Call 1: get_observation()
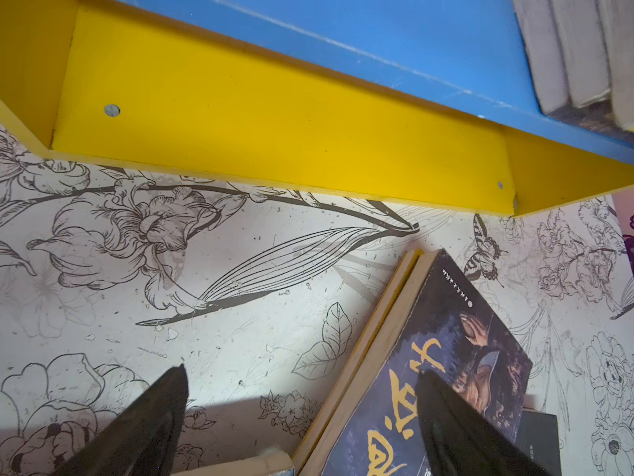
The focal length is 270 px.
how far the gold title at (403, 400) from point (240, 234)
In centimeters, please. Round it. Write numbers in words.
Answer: Seventeen centimetres
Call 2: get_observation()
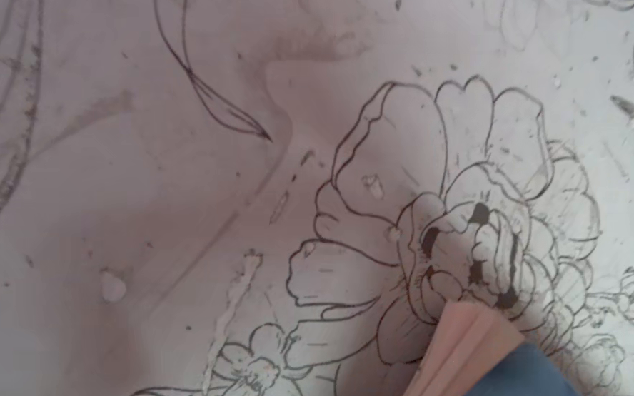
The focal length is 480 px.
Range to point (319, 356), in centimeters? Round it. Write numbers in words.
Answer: Thirteen centimetres
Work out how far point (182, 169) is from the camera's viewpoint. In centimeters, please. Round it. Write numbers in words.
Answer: Twelve centimetres
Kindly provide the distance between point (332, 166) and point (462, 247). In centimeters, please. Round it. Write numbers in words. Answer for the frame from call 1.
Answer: Nineteen centimetres
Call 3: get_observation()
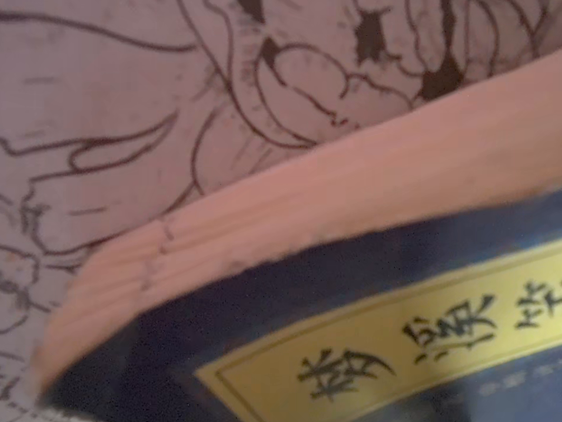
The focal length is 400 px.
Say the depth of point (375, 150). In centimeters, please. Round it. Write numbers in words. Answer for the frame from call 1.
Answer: Twenty-eight centimetres
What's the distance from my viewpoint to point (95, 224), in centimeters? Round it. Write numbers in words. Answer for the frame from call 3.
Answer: Seven centimetres
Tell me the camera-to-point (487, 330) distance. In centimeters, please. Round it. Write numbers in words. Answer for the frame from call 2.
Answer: Eleven centimetres
